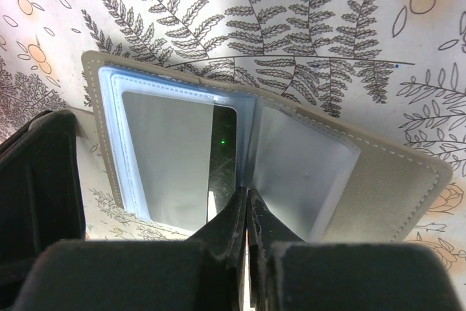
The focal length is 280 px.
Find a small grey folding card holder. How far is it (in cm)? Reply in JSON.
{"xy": [201, 136], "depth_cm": 13.5}
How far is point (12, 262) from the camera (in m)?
0.137
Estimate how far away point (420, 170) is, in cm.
11.3
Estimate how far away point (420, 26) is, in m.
0.088
